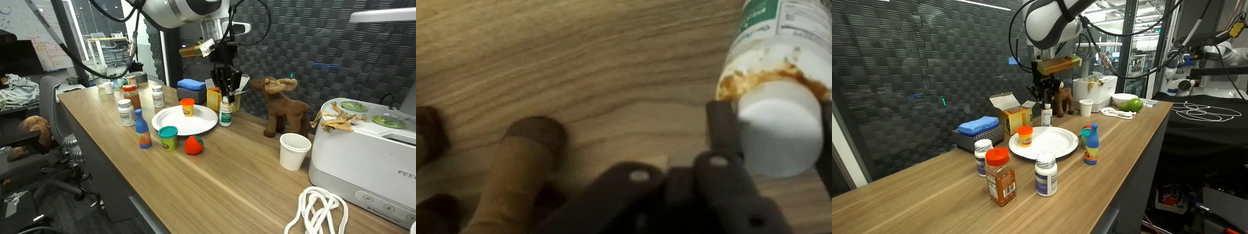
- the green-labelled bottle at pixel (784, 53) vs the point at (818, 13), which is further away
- The point at (818, 13)
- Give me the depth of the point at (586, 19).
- ~10.2 inches
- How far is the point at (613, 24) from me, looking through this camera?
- ~10.1 inches
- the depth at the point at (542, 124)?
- ~11.2 inches
